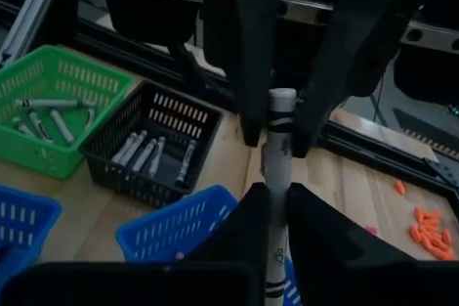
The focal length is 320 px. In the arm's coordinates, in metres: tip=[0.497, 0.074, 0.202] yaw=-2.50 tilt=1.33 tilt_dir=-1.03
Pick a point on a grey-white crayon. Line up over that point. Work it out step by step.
Grey-white crayon: pixel (276, 149)
Spot straight below the gripper: (278, 194)
Offset right in the picture ~ -0.010 m
Offset up in the picture ~ -0.001 m
Picture right, in the arm's axes = (cos(yaw), sin(yaw)) = (cos(-2.50), sin(-2.50)) = (-0.801, -0.598)
Picture up, in the arm's axes = (-sin(yaw), cos(yaw)) = (0.598, -0.801)
Move = offset right * picture right + offset up * picture up = -0.010 * (-0.801, -0.598) + (-0.001) * (0.598, -0.801) = (0.007, 0.007) m
Target = tip + move = (0.497, 0.074) + (0.007, 0.007) = (0.504, 0.081) m
Length of the move = sqrt(0.007**2 + 0.007**2) = 0.010 m
Lined up already (within 0.02 m)? 0.010 < 0.02, so yes
